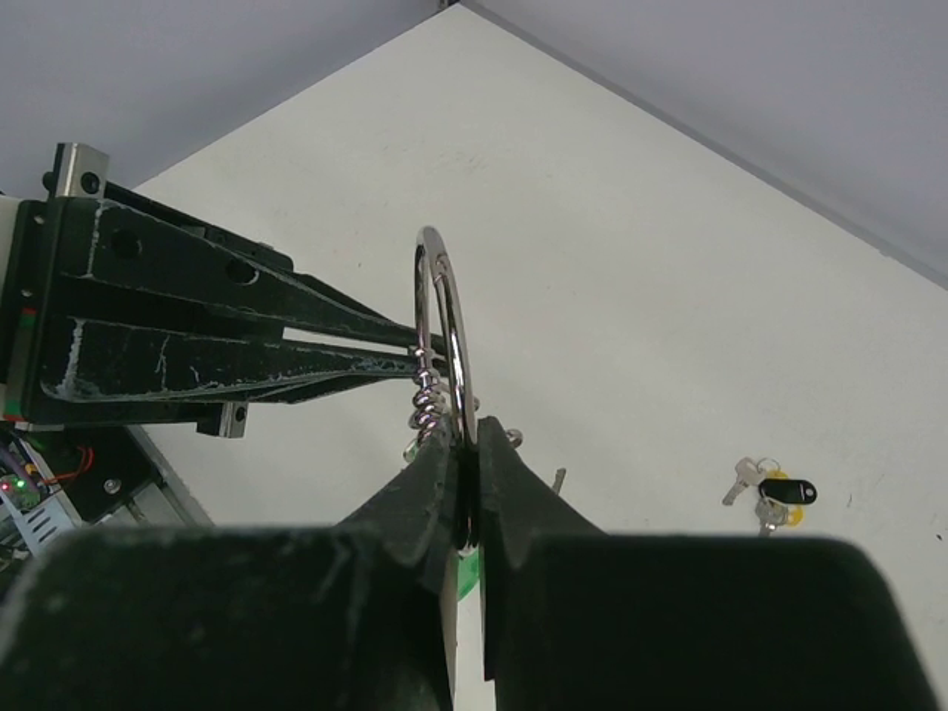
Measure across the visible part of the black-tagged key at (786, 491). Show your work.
Real span ≈ 5.0 cm
Opposite edges: (760, 491), (816, 491)
Apparent span = 816 − 760 = 56 px
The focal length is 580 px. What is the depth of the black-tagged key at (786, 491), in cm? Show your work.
Distance from the camera = focal length × real span / apparent span = 580 × 5.0 / 56 = 51.8 cm
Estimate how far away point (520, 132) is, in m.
0.74
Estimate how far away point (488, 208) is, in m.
0.68
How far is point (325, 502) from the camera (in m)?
0.51
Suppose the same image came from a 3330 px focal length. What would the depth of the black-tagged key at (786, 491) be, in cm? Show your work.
Distance from the camera = focal length × real span / apparent span = 3330 × 5.0 / 56 = 297.3 cm
